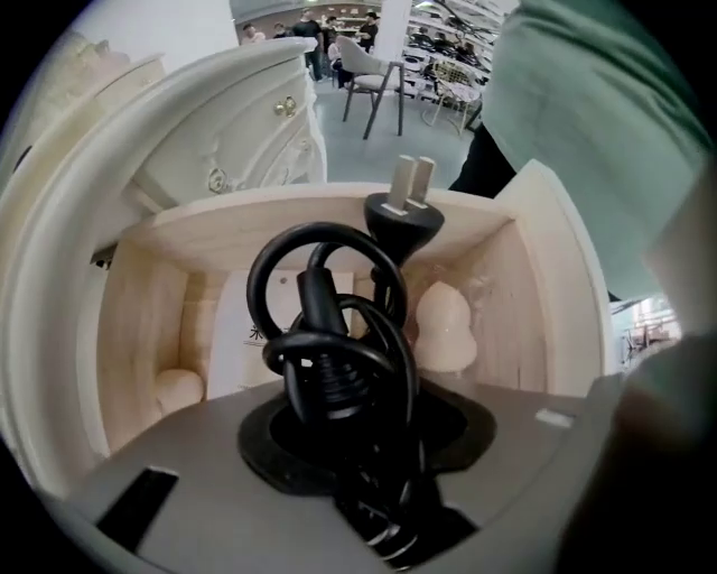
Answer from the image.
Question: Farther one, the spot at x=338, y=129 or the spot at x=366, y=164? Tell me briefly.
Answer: The more distant is the spot at x=338, y=129.

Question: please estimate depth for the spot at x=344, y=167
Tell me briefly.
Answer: About 100.7 cm from the camera.

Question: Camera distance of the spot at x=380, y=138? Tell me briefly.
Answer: The depth is 115.2 cm.

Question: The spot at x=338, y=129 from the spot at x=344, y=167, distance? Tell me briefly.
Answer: My estimate is 64.2 cm.

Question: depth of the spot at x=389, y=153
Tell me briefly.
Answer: Its depth is about 108.2 cm.

